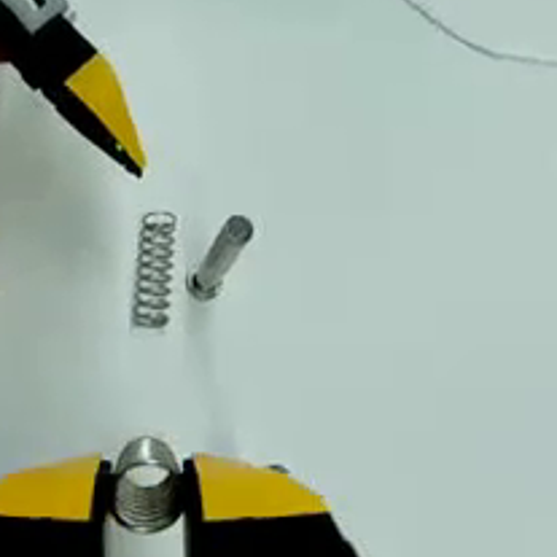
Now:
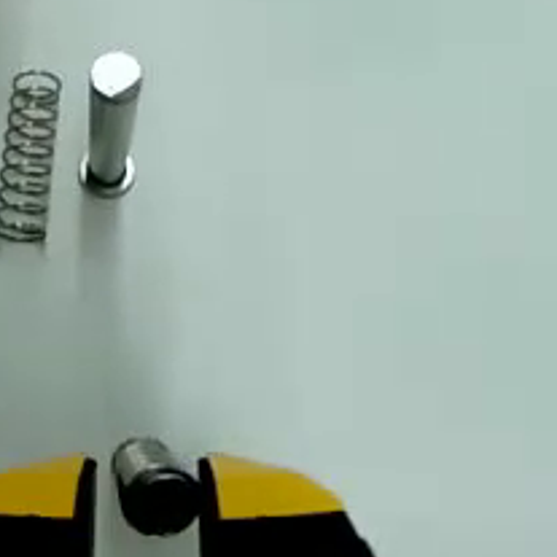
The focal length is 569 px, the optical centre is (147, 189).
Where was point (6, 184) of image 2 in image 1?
[141, 288]
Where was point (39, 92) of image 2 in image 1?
[161, 226]
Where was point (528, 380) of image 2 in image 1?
[487, 431]
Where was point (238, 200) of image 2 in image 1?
[289, 306]
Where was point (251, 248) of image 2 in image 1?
[297, 338]
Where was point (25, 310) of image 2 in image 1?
[150, 375]
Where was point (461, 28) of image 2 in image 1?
[445, 179]
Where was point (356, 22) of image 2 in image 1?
[369, 179]
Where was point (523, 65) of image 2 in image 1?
[491, 205]
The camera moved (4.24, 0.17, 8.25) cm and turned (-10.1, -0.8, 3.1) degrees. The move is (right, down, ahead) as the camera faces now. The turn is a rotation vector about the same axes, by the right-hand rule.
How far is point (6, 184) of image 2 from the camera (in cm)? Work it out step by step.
In image 1: (141, 288)
Lens distortion: small
Without the rotation = (141, 288) rotated by (10.1, 0.8, -3.1) degrees = (152, 187)
Parallax in x = 152 - 6 = 146 px
Pixels from centre = 152 - 147 = 5 px
Depth = (focal length × move right - pixels from centre × move ahead) / parallax = (569 × 4.24 - 5 × 8.25) / 146 = (2412.56 - 41.25) / 146 = 2371.31 / 146 = 16.2 cm
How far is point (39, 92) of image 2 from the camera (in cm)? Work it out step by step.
In image 1: (161, 226)
Lens distortion: small
Without the rotation = (161, 226) rotated by (10.1, 0.8, -3.1) degrees = (168, 124)
Parallax in x = 168 - 39 = 129 px
Pixels from centre = 168 - 147 = 21 px
Depth = (focal length × move right - pixels from centre × move ahead) / parallax = (569 × 4.24 - 21 × 8.25) / 129 = (2412.56 - 173.25) / 129 = 2239.31 / 129 = 17.4 cm
